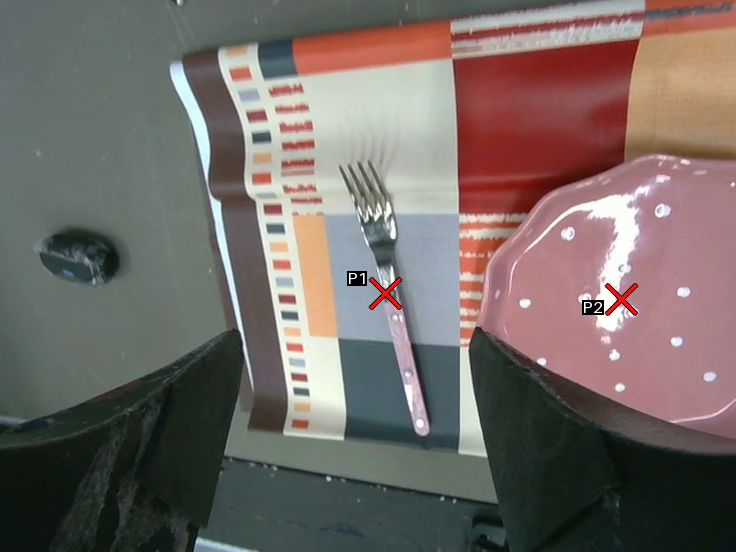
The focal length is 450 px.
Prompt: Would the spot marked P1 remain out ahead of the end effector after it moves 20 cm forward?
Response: Nope.

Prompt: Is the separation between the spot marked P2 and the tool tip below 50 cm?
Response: Yep.

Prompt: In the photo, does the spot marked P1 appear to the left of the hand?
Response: Nope.

